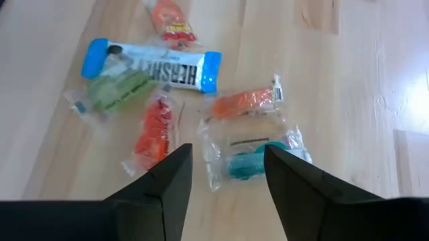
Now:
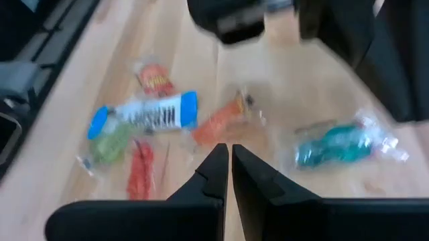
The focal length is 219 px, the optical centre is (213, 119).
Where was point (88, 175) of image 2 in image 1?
[80, 121]
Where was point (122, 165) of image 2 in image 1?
[128, 119]
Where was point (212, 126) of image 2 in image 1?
[237, 103]
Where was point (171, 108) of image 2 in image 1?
[194, 66]
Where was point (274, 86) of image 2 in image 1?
[297, 72]
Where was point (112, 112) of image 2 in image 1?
[116, 51]
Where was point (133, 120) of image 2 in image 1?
[144, 69]
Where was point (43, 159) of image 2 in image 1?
[12, 86]
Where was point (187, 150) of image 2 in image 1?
[203, 119]
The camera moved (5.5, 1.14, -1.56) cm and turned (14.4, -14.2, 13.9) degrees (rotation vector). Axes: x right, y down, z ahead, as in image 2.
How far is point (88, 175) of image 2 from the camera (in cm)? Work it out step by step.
Match in image 1: (80, 121)
Lens distortion: small
Without the rotation = (80, 121) rotated by (-14.4, 14.2, -13.9) degrees = (151, 198)
Shift in x = 151 - 88 = 63 px
Pixels from centre = 151 - 213 = -62 px
Depth = (focal length · move right - pixels from centre · move ahead) / shift = (219 · 5.5 - (-62) · (-1.56)) / 63 = (1204.5 - 96.72) / 63 = 1107.78 / 63 = 17.6 cm
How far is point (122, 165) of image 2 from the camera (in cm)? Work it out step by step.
Match in image 1: (128, 119)
Lens distortion: small
Without the rotation = (128, 119) rotated by (-14.4, 14.2, -13.9) degrees = (193, 187)
Shift in x = 193 - 122 = 71 px
Pixels from centre = 193 - 213 = -20 px
Depth = (focal length · move right - pixels from centre · move ahead) / shift = (219 · 5.5 - (-20) · (-1.56)) / 71 = (1204.5 - 31.2) / 71 = 1173.3 / 71 = 16.5 cm
